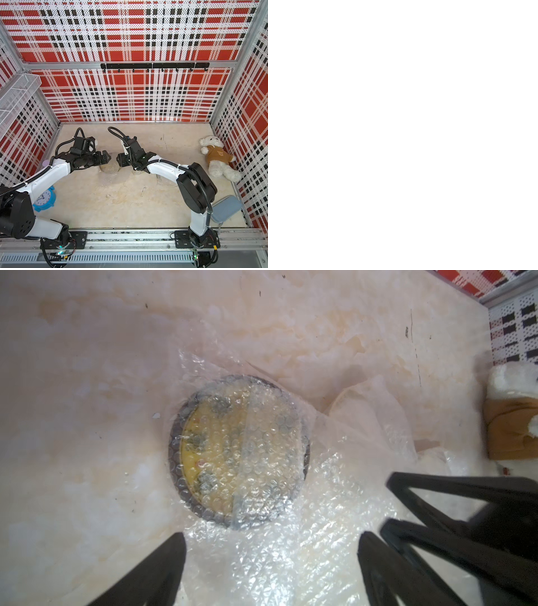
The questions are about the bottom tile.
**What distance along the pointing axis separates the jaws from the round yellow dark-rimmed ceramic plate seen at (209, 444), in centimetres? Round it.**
11 cm more.

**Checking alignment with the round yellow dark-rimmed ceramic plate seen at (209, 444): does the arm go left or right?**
Left, that's it.

